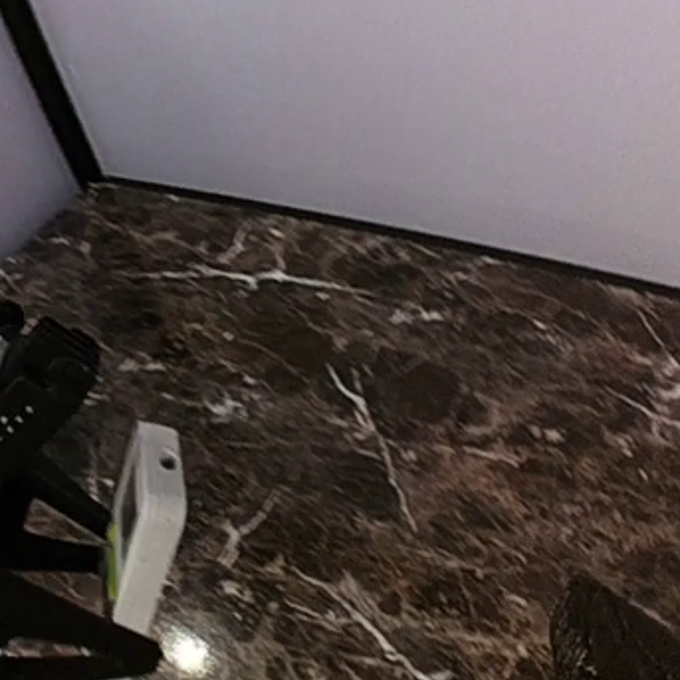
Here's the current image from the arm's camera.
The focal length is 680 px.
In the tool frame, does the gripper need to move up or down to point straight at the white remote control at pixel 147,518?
down
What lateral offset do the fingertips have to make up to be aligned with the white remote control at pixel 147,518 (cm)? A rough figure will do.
left 4
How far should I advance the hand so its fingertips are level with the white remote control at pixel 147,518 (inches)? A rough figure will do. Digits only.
4
